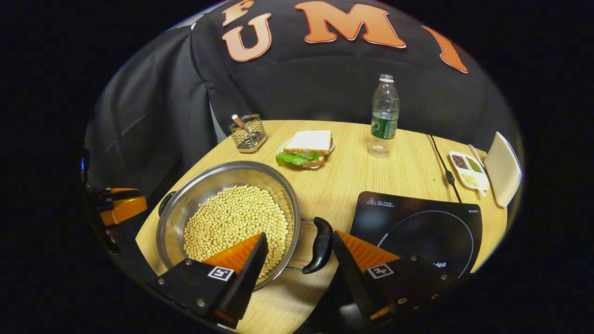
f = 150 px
> How far does the black cloth wall seen at (325, 88) lie from the point of view of this shot? (Unit: inches)
18.9 inches
> please estimate depth for the spot at pixel (330, 123)
(Unit: inches)
19.9 inches
> How far away does the light wooden table seen at (352, 171) sit from the point where this was shot? (Unit: inches)
12.1 inches
